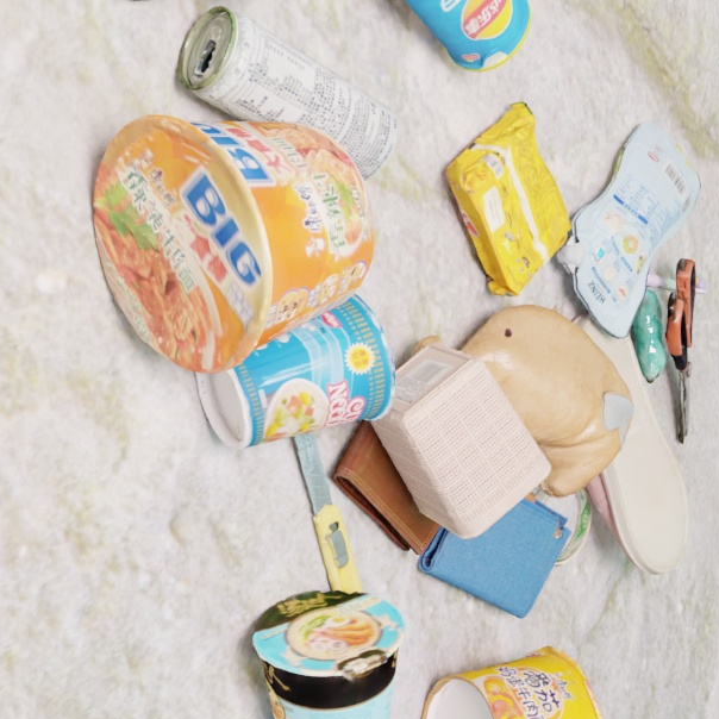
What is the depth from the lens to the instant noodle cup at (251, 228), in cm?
66.8
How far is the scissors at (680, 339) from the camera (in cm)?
109.7
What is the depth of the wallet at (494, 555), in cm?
96.1
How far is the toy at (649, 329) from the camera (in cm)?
107.3
